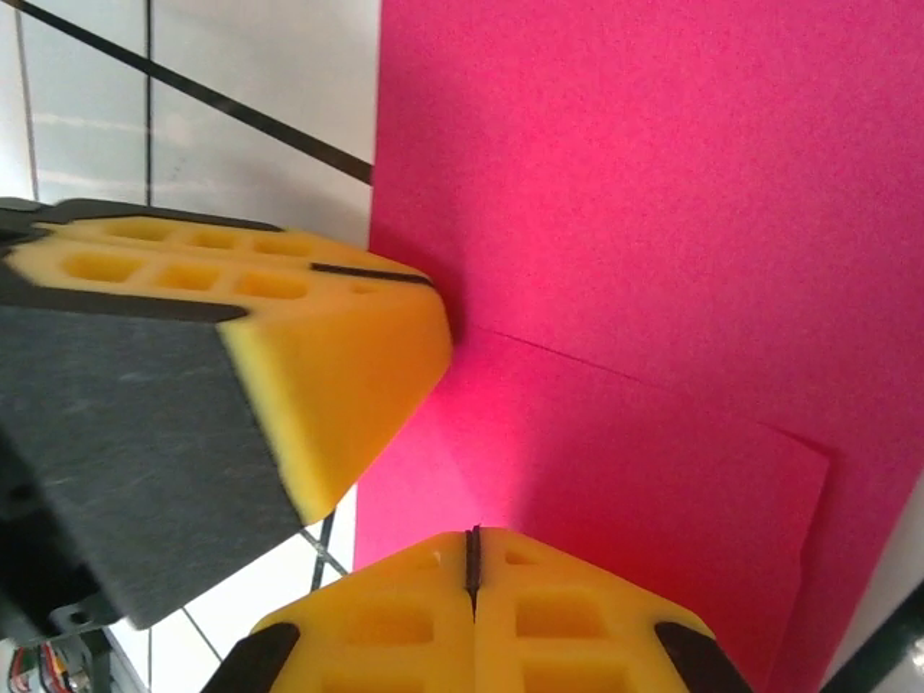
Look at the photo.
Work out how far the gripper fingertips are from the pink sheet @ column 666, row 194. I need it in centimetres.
About 6.4 centimetres

